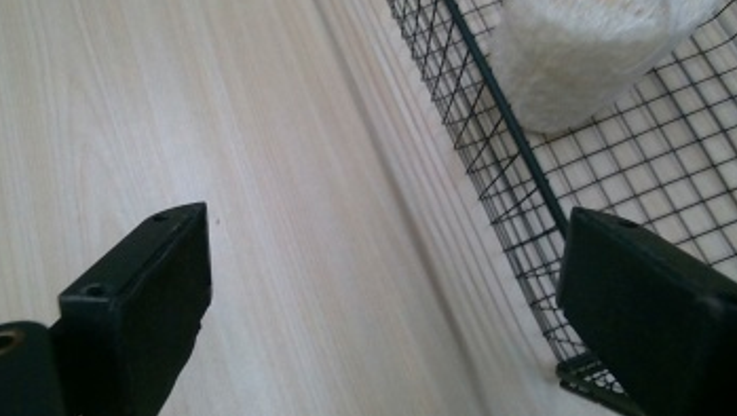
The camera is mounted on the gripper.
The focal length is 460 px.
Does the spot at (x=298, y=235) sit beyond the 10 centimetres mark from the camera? yes
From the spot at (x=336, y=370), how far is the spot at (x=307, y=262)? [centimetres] 5.0 centimetres
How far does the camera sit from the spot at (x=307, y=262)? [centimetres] 21.5 centimetres
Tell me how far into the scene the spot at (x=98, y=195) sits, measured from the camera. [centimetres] 22.4 centimetres
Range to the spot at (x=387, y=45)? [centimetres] 23.8 centimetres
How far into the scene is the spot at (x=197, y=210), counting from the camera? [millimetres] 92 millimetres
